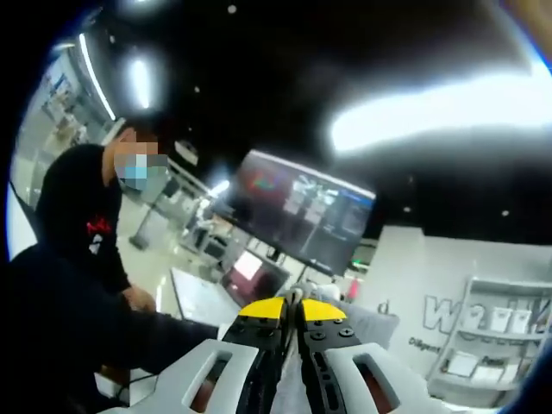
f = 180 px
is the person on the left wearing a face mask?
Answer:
Yes, a blue one.
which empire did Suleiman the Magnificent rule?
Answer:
The Ottoman Empire.
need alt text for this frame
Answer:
Tilted wide-angle view past a gripper of a masked person in a dark top and a big wall screen in a lab-like room.
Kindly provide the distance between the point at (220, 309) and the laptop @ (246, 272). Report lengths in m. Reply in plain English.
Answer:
roughly 0.206 m
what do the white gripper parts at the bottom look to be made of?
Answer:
Probably plastic.
